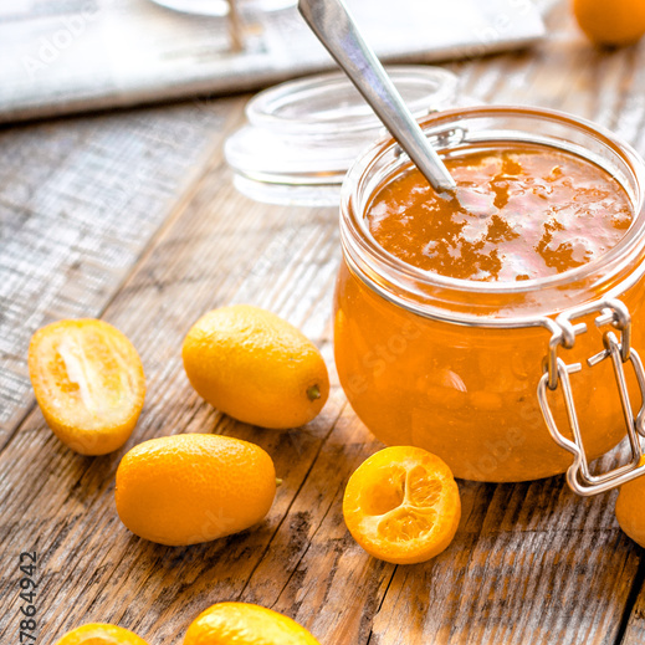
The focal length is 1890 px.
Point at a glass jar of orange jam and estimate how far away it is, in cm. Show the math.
Location: (498, 288)
Endpoints: (446, 460), (551, 113)
Size in the image = √((551 - 446)² + (460 - 113)²) = 363 px
Actual size ≈ 8.6 cm
Distance from the camera = focal length × actual size / size in the image = 1890 × 8.6 / 363 = 44.8 cm
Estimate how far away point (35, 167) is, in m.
0.57
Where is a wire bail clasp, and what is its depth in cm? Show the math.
Location: (619, 359)
Endpoints: (587, 305), (612, 486)
Size in the image = √((612 - 587)² + (486 - 305)²) = 183 px
Actual size ≈ 4.1 cm
Distance from the camera = focal length × actual size / size in the image = 1890 × 4.1 / 183 = 42.3 cm
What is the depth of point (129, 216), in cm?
55.0
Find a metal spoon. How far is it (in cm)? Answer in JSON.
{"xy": [372, 82], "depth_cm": 46.4}
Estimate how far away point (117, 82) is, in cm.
59.4
